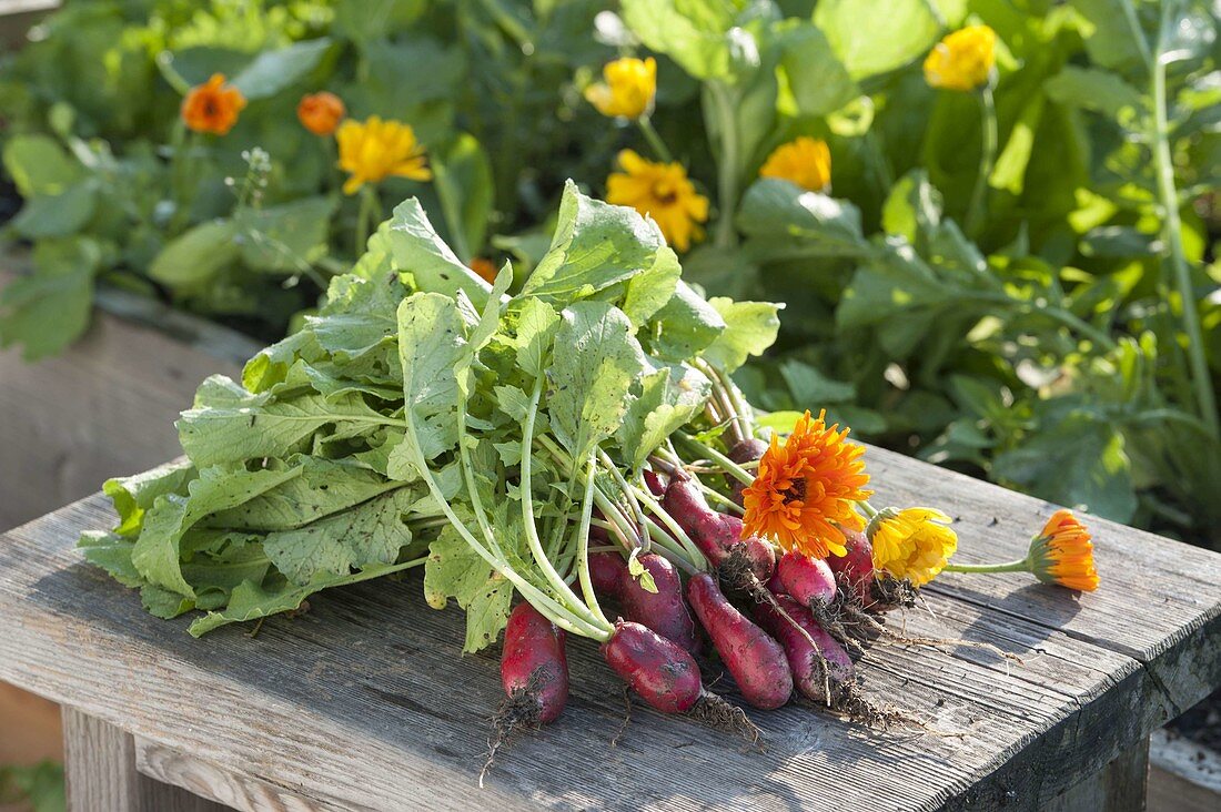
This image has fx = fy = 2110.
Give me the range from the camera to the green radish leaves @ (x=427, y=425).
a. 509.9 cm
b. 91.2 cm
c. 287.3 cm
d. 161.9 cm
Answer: b
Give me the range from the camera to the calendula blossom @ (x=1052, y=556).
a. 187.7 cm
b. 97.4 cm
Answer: b
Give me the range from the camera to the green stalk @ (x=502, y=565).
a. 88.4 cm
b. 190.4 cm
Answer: a
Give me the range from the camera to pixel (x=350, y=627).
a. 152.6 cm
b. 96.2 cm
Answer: b
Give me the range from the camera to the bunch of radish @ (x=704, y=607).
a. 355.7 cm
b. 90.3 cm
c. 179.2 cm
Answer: b
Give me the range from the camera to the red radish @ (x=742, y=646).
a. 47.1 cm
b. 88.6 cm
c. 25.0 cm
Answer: b
